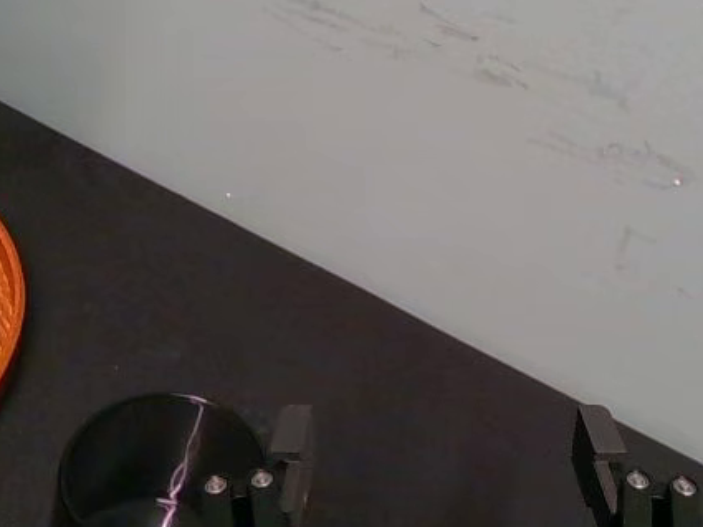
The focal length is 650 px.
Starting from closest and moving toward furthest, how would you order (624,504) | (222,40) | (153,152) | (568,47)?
(624,504), (568,47), (222,40), (153,152)

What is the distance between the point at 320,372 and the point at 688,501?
239 millimetres

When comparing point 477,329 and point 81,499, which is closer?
point 81,499

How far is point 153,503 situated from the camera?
0.273 metres

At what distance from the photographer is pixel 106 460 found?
25.3 cm

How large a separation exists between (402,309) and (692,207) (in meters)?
0.191

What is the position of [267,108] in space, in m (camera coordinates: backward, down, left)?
(-0.427, -0.102, 0.054)

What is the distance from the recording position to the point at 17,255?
1.222ft

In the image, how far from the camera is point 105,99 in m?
0.476

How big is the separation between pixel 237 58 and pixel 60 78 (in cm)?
14.8

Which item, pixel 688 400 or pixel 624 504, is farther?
pixel 688 400

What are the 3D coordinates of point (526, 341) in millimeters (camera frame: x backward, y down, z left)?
(-415, 50, -113)

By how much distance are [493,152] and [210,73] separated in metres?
0.194

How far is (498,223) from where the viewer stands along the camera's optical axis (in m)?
0.394

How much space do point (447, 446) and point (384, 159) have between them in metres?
0.177

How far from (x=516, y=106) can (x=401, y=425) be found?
18.9 centimetres

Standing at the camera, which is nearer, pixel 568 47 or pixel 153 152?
pixel 568 47

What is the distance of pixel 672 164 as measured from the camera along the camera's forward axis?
342 millimetres

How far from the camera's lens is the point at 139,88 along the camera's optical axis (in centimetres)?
46.1

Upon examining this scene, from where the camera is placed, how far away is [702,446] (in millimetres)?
393

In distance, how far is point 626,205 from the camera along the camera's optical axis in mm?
360

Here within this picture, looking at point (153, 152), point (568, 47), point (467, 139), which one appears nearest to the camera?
point (568, 47)

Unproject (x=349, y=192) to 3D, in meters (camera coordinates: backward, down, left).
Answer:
(-0.426, -0.047, 0.000)
